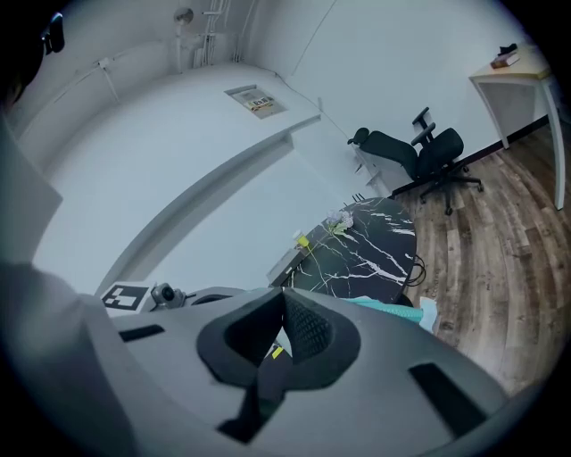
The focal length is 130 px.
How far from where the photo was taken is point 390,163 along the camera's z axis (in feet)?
4.223

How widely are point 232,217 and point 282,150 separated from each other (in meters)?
0.791

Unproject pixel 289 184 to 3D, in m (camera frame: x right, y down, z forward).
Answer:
(0.032, -0.337, 1.113)

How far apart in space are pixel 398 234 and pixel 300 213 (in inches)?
31.14

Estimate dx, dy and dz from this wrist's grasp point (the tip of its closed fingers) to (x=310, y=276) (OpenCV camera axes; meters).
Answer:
(0.109, 0.167, 0.436)

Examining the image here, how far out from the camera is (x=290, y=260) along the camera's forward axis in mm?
714

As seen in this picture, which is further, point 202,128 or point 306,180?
point 306,180

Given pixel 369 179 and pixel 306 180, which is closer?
pixel 306 180

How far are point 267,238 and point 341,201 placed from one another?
852 millimetres

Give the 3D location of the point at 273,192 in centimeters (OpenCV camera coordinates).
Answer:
(-9.6, -24.9, 103.8)

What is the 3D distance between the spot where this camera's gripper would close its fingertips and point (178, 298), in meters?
0.140

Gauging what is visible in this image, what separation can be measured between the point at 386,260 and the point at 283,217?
78.0cm

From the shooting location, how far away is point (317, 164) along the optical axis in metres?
1.214

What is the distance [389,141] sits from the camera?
1037mm

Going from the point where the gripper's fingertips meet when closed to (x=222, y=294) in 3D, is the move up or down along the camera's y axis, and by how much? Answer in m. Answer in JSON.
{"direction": "down", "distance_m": 0.033}

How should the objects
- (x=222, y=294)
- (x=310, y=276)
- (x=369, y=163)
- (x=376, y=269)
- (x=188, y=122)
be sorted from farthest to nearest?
1. (x=369, y=163)
2. (x=188, y=122)
3. (x=310, y=276)
4. (x=376, y=269)
5. (x=222, y=294)

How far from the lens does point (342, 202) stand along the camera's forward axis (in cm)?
130.2

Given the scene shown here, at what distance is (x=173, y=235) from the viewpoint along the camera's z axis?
0.703m

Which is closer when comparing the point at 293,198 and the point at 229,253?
the point at 229,253

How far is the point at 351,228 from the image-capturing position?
22.27 inches

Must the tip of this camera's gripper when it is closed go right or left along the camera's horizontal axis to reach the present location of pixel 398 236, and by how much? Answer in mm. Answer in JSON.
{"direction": "right", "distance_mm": 333}

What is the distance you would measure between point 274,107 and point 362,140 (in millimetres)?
967

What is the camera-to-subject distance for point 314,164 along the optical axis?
4.029 ft

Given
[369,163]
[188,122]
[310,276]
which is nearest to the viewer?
[310,276]

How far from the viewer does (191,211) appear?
0.780m

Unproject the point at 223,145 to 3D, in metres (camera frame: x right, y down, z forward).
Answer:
(-0.430, -0.547, 0.807)

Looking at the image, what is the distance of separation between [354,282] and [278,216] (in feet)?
2.434
